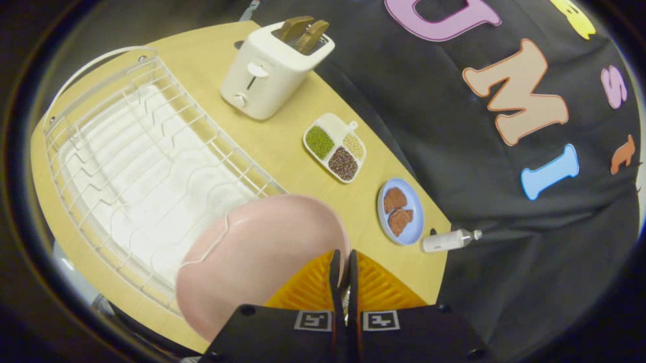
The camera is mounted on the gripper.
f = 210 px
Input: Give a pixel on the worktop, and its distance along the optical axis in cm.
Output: 290,143, 43.9 cm
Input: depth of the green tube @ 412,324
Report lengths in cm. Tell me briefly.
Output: I'd need a view that shows the green tube, and this one doesn't.
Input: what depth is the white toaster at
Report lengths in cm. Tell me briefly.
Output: In this image, the depth of the white toaster is roughly 28.2 cm.
